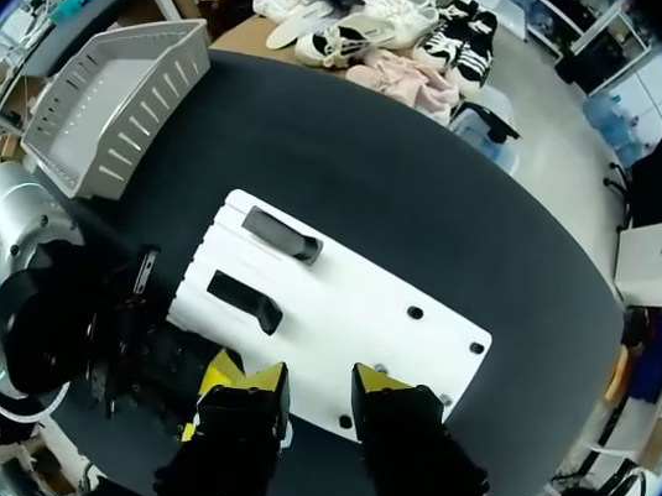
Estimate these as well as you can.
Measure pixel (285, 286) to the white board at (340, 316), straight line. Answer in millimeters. Straight line: 54 millimeters.
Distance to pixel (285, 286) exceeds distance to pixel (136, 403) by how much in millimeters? 113 millimeters more distance.
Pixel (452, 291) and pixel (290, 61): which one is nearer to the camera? It looks like pixel (452, 291) is nearer.
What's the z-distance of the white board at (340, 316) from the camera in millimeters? It's about 219 millimeters away.
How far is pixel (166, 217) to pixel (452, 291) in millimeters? About 299 millimeters, straight-line.
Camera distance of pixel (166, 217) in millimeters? That's 234 millimeters.
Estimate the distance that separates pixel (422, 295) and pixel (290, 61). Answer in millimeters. Roughly 629 millimeters in a straight line.
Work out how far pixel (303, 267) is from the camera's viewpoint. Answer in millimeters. Looks like 223 millimeters.
